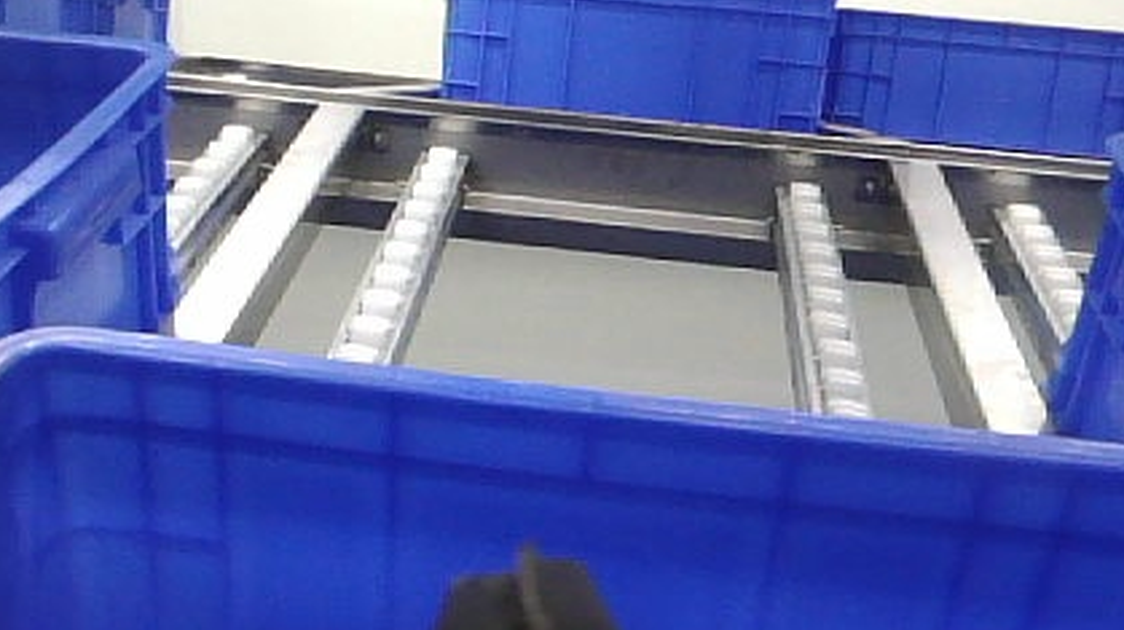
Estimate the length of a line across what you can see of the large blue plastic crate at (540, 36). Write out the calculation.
Actual span ≈ 39.9 cm
Edge pixels: (445, 29), (825, 61)
Span in pixels = √((825 − 445)² + (61 − 29)²) = 381 px
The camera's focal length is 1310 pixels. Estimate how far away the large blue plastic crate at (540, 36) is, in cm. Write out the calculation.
Distance from the camera = focal length × actual span / span in pixels = 1310 × 39.9 / 381 = 137.2 cm
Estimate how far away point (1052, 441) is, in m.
0.44
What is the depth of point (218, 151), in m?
1.03
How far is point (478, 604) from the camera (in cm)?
10.6
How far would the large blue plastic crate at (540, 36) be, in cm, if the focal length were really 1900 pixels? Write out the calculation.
Distance from the camera = focal length × actual span / span in pixels = 1900 × 39.9 / 381 = 199.0 cm
